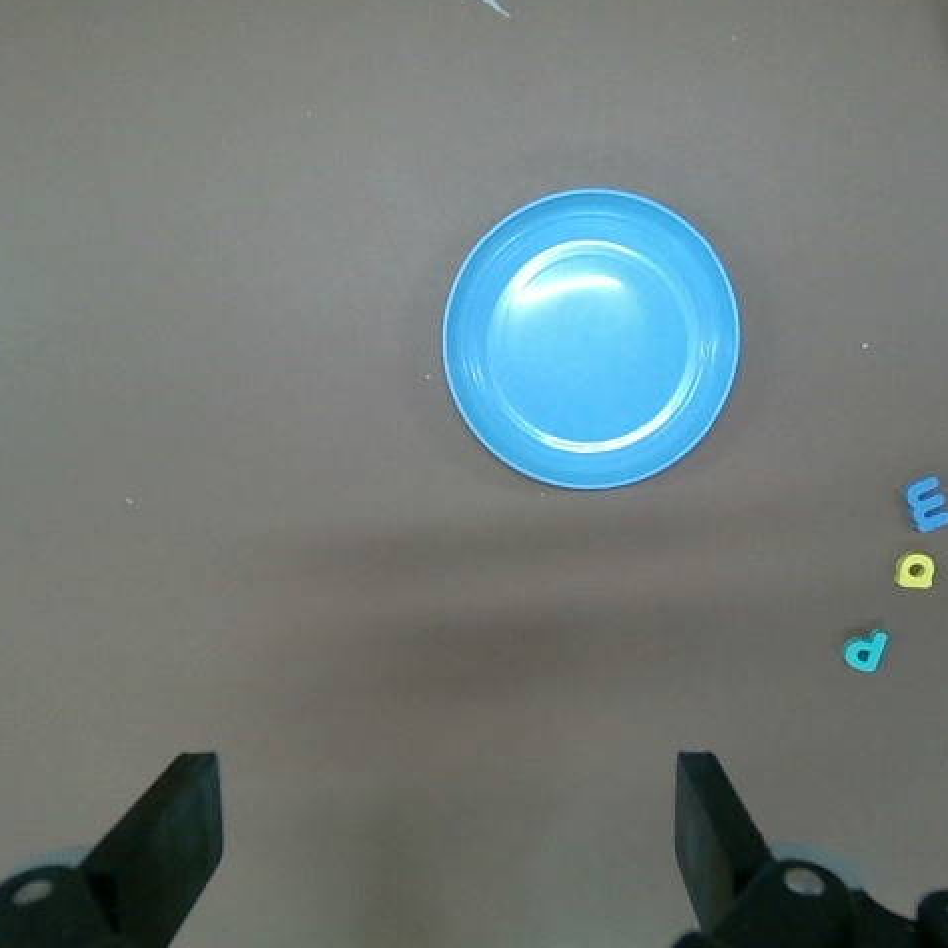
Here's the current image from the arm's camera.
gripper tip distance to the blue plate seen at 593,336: 16.0 in
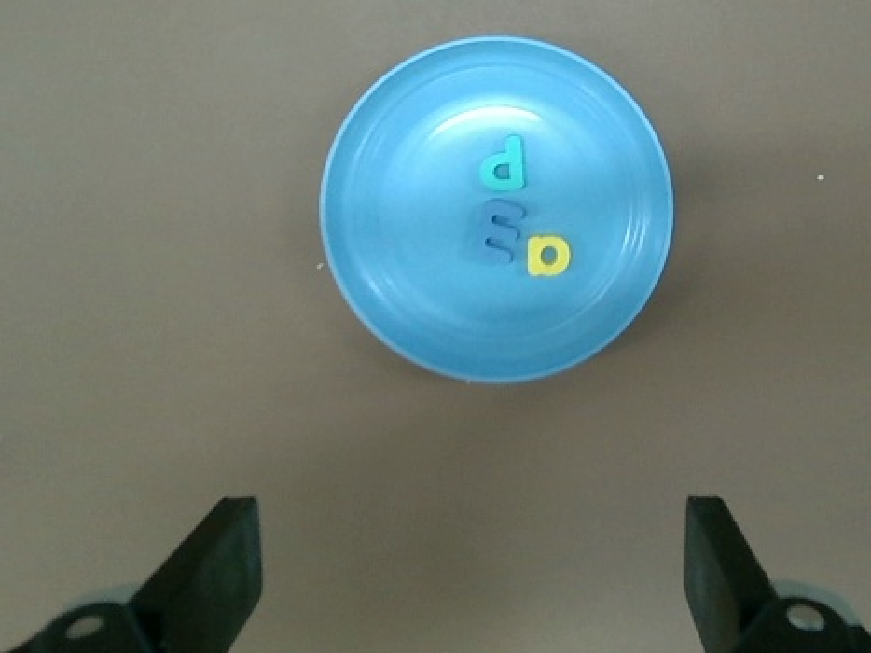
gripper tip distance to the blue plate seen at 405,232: 10.8 in
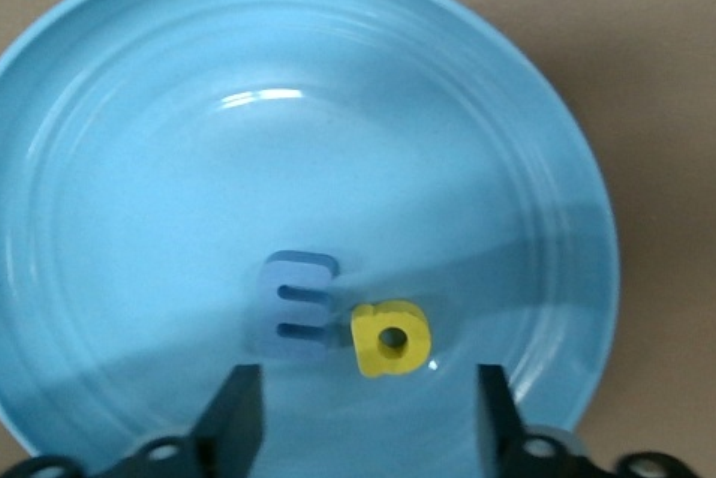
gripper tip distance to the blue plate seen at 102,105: 4.5 in
